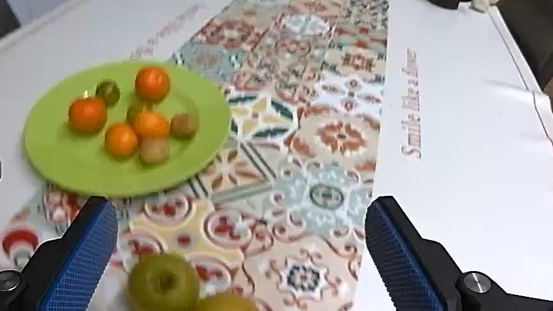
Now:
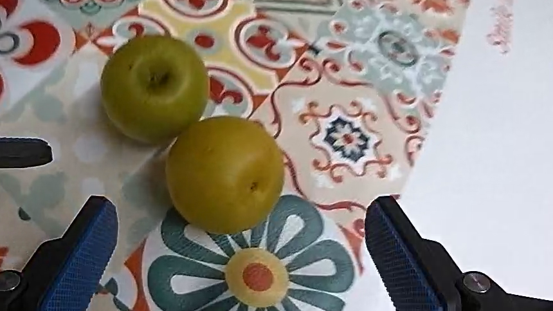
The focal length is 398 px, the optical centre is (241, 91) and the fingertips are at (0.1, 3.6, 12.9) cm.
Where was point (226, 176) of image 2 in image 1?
out of view
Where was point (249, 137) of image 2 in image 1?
[233, 301]
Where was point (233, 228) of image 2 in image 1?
out of view
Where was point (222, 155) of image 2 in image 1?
out of view
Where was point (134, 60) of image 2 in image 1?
[146, 275]
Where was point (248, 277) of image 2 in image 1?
out of view
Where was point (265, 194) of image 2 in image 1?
out of view
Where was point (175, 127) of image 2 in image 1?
[184, 307]
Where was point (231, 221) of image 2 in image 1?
out of view
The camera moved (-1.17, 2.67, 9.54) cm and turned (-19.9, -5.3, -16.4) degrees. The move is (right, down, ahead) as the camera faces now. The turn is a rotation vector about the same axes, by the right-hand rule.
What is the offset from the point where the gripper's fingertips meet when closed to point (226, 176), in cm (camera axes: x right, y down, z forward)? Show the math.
Same point in image 1: out of view, so can't triangulate
Depth by eye ~ 14.1 cm
Right of the camera = (x - centre x) * depth / focal length = (226 - 241) * 14.1 / 398 = -0.5 cm
Down from the camera = (y - centre y) * depth / focal length = (176 - 91) * 14.1 / 398 = 3.0 cm
From the fingertips = (right, down, depth) - fingertips = (-0.5, 3.0, 14.1) - (0.1, 3.6, 12.9) = (-0.6, -0.6, 1.2) cm
Between the fingers? maybe
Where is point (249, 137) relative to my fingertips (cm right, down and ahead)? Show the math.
Same point in image 1: (233, 301)
Lens distortion: too large to triangulate
Depth by eye ~ 14.8 cm
Right of the camera = (x - centre x) * depth / focal length = (249 - 241) * 14.8 / 398 = 0.3 cm
Down from the camera = (y - centre y) * depth / focal length = (137 - 91) * 14.8 / 398 = 1.7 cm
From the fingertips = (right, down, depth) - fingertips = (0.3, 1.7, 14.8) - (0.1, 3.6, 12.9) = (0.2, -1.9, 1.9) cm
Between the fingers? no
